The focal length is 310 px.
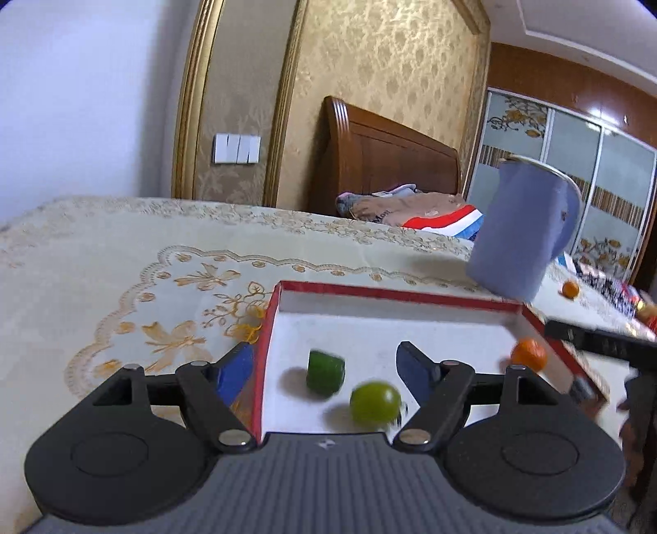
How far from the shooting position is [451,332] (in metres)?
0.319

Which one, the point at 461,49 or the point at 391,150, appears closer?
the point at 391,150

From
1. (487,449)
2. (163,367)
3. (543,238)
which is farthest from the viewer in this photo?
(543,238)

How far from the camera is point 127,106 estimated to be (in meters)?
0.636

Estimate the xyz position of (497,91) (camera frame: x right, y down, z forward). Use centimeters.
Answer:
(203.6, -215.6, 277.4)

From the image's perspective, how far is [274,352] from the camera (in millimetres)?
248

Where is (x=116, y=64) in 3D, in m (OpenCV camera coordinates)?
(-0.572, -0.569, 0.542)

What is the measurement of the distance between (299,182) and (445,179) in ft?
4.944

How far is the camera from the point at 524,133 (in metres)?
2.749

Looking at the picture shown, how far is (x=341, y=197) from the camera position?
119.8cm

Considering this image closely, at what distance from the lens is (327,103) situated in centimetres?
113.6

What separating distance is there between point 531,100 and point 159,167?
12.321 feet

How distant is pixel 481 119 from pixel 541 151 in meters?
0.829

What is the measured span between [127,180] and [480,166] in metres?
3.640

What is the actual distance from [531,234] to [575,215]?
148 millimetres

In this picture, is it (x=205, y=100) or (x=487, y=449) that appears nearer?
(x=487, y=449)

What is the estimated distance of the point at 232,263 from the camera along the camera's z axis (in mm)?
386

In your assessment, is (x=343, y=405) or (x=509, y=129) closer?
(x=343, y=405)

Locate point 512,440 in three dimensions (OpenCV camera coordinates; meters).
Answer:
(0.042, 0.037, 0.052)

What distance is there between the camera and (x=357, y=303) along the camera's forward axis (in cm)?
31.2

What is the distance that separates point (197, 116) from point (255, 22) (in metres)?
0.379

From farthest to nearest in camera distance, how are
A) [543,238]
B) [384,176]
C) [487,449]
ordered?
[384,176], [543,238], [487,449]

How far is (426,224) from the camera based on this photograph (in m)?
1.197
